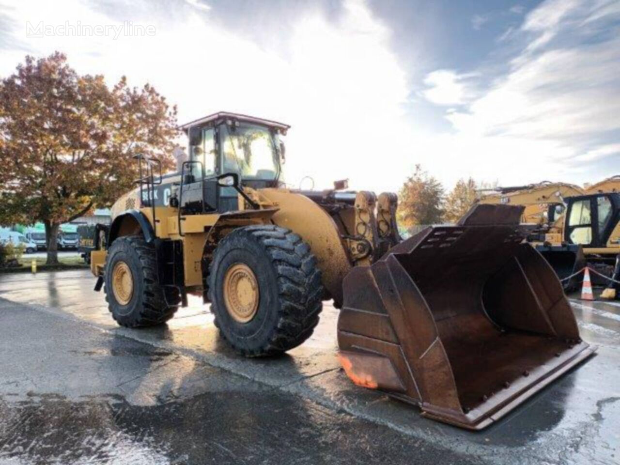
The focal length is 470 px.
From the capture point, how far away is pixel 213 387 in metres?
4.26

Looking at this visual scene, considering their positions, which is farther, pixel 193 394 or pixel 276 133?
pixel 276 133

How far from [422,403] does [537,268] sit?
248 cm

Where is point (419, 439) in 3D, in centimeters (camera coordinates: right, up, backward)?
(74, -139, -314)

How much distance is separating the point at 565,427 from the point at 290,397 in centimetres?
207

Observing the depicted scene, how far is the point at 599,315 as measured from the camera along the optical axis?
7.98 m

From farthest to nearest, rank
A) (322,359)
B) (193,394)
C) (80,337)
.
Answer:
(80,337), (322,359), (193,394)

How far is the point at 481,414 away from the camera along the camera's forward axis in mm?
3277

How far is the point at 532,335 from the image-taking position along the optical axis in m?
5.01

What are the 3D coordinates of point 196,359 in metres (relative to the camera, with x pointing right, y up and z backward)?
(-1.25, -1.41, -5.18)

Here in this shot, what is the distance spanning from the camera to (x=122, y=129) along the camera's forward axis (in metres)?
19.7

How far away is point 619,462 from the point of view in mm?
2834

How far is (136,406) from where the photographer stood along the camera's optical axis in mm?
3861

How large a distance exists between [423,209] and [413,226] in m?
2.87

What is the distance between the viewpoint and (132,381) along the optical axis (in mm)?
4480

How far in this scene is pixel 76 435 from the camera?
335 centimetres

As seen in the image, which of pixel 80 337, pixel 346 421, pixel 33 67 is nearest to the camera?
pixel 346 421

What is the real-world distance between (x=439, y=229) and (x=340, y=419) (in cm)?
162

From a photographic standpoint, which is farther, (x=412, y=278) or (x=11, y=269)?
(x=11, y=269)

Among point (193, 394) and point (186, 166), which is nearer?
point (193, 394)

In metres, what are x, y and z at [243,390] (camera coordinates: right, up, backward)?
(-0.59, -1.40, -4.15)

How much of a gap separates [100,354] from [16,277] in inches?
531

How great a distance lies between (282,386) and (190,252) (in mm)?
2611
